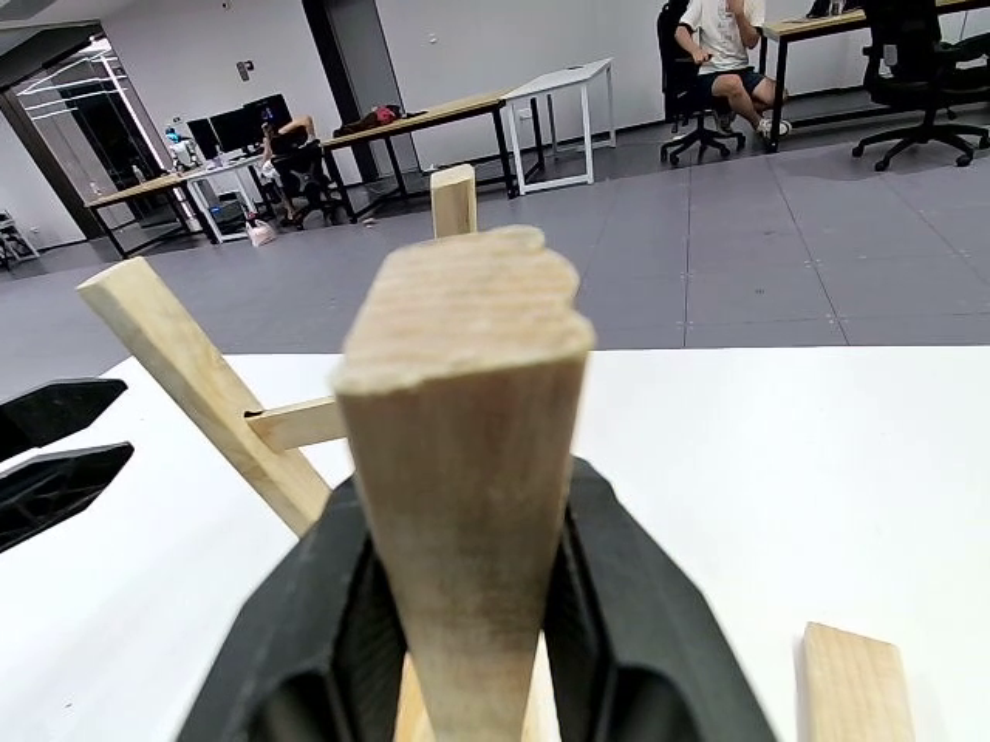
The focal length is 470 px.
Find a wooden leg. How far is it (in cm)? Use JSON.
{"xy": [458, 390], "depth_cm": 5.2}
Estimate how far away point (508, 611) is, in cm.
6.9
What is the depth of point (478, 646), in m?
0.07
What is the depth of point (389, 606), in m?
0.07
